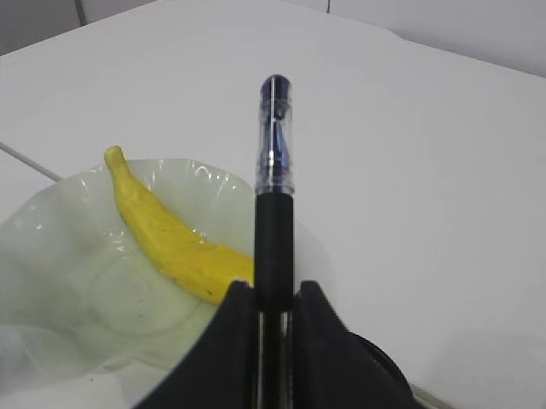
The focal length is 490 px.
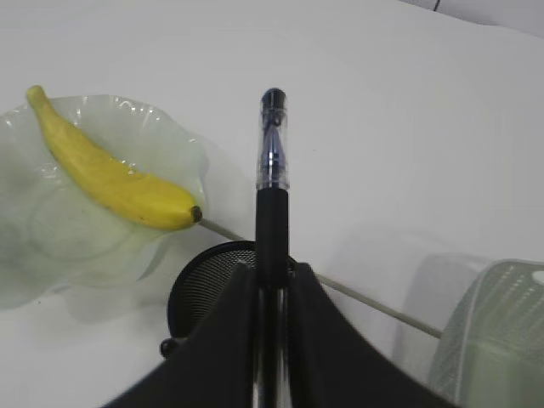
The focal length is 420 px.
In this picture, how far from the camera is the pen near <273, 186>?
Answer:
11.6 cm.
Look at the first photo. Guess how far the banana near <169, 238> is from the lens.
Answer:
40.5 cm.
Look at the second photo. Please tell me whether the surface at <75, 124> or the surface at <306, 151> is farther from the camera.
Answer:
The surface at <306, 151>.
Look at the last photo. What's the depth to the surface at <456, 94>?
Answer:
56.8 cm.
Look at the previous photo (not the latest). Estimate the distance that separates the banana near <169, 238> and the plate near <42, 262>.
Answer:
9.9 cm.
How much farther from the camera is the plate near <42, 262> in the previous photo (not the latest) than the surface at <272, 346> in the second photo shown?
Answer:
29.4 cm.
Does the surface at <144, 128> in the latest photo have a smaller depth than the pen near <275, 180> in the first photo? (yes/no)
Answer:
No.
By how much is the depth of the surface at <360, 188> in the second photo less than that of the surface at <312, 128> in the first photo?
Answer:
17.0 cm.
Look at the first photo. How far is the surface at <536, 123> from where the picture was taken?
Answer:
62.8 cm.
